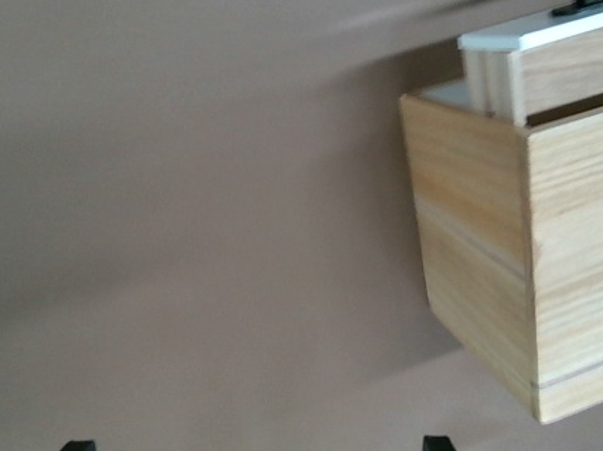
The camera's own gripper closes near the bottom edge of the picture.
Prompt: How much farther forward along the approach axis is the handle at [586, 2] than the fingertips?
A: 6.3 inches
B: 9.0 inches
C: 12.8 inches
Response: B: 9.0 inches

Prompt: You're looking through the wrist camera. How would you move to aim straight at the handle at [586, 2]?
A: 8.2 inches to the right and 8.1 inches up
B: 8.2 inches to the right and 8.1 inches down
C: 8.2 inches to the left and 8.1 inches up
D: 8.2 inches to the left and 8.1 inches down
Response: A: 8.2 inches to the right and 8.1 inches up

